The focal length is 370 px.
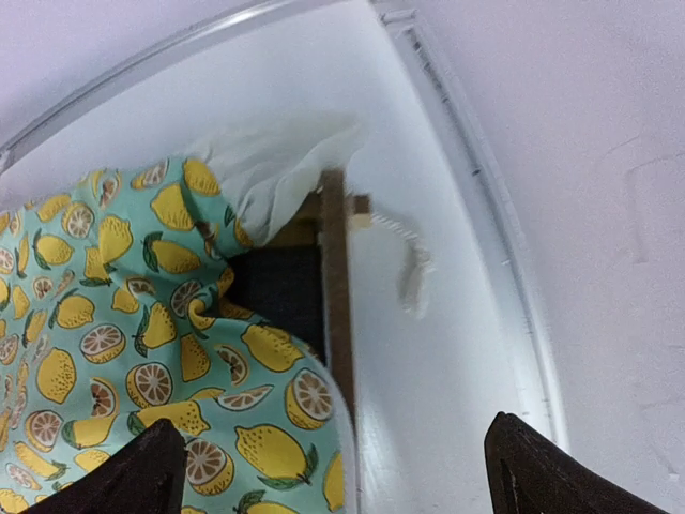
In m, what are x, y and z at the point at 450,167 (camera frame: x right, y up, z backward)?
(0.085, 0.067, -0.259)

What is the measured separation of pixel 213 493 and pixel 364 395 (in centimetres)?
15.8

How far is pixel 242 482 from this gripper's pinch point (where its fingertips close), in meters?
0.034

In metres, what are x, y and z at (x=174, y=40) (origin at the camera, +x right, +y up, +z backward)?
(-0.154, 0.210, -0.289)

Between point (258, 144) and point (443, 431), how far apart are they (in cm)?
24.7

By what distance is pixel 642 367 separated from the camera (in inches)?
5.67

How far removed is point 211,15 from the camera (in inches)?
11.31

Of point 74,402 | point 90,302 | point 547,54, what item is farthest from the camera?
point 547,54

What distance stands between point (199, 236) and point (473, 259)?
0.182 m

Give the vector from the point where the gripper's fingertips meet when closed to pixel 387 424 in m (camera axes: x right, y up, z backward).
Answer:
(0.036, -0.065, -0.143)

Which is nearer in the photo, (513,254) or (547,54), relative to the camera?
(547,54)

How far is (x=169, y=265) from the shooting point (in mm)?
138

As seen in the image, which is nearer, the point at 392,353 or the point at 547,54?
the point at 547,54

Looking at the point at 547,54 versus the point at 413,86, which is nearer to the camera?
the point at 547,54

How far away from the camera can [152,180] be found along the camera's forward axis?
138mm

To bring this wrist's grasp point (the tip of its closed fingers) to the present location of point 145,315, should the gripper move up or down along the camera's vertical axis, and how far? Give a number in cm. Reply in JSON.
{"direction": "up", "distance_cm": 2.9}

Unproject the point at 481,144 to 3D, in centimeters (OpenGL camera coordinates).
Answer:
(11.4, 8.9, -26.3)

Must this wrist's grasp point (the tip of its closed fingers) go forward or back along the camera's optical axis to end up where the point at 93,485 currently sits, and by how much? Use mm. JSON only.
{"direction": "back", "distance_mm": 38}

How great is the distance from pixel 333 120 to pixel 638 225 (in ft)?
0.689

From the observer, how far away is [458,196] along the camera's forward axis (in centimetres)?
24.8

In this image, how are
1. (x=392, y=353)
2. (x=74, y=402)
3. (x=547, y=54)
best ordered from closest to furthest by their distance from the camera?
(x=74, y=402) → (x=547, y=54) → (x=392, y=353)

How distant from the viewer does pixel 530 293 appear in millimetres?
252

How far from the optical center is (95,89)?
29.1cm

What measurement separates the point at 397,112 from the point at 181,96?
17.9 cm

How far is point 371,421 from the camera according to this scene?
0.782 feet

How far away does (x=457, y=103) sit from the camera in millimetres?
269

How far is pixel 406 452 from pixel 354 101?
260 millimetres
